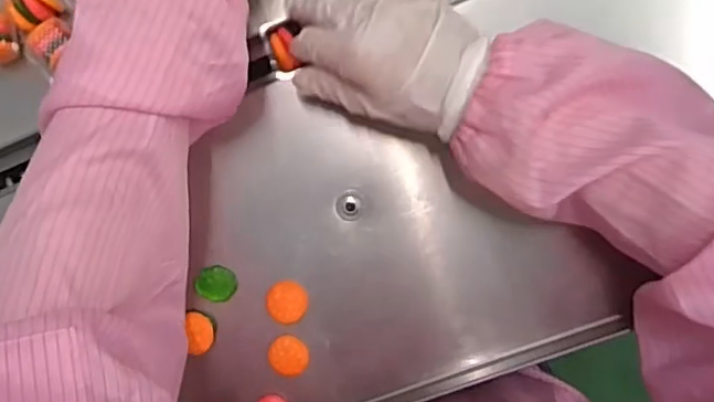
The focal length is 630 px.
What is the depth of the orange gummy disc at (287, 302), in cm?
43.3
